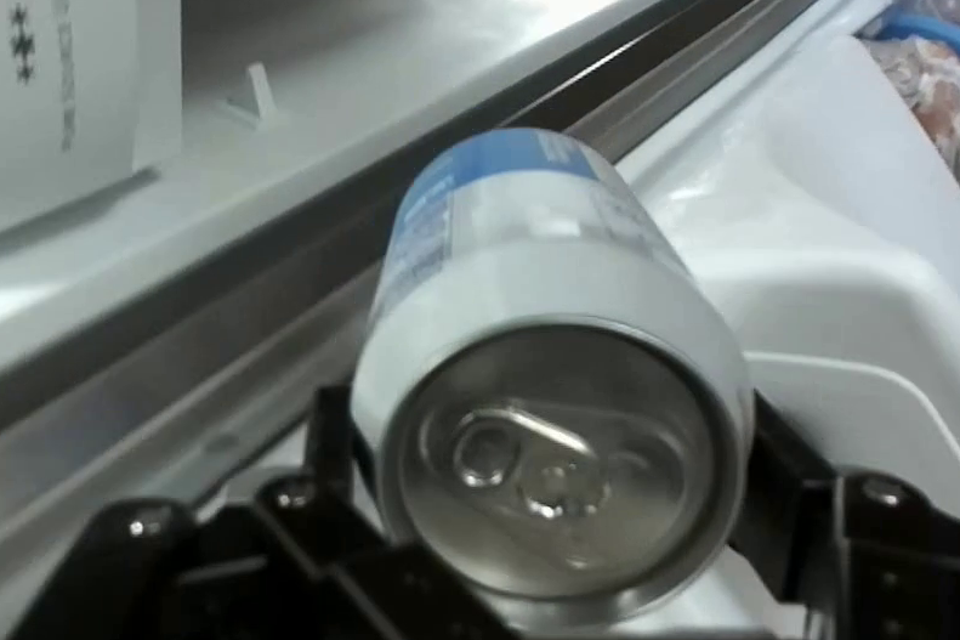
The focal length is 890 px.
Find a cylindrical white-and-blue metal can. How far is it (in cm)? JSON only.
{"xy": [544, 298], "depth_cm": 13.8}
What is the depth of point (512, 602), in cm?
15.2
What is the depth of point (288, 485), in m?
0.122
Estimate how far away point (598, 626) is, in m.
0.151
